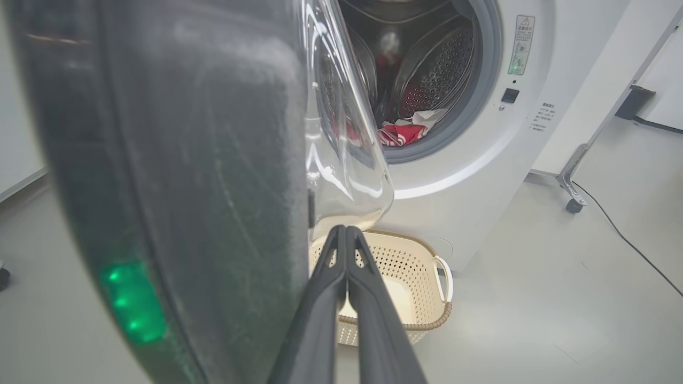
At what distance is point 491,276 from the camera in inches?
28.47

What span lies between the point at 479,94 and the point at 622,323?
34.32 inches

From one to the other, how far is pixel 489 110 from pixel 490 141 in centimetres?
5.5

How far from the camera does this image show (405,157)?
48.7cm

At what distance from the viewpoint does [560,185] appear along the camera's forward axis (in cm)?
108.2

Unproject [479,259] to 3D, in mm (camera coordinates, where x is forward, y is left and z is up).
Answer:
(771, -415, -202)

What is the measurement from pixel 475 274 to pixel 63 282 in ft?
2.999

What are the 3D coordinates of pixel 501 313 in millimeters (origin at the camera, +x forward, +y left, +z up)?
(633, -403, -306)

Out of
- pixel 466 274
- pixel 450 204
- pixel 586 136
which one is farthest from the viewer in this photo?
pixel 586 136

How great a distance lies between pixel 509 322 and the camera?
2.019ft

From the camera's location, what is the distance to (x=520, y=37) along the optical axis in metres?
0.355

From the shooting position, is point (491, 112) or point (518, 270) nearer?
point (491, 112)

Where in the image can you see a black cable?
(643, 256)

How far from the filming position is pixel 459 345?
538 millimetres

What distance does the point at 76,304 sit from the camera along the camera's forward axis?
40.5cm

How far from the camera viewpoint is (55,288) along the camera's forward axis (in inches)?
16.28

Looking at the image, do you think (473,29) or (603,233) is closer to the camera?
(473,29)

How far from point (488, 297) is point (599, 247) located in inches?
23.96
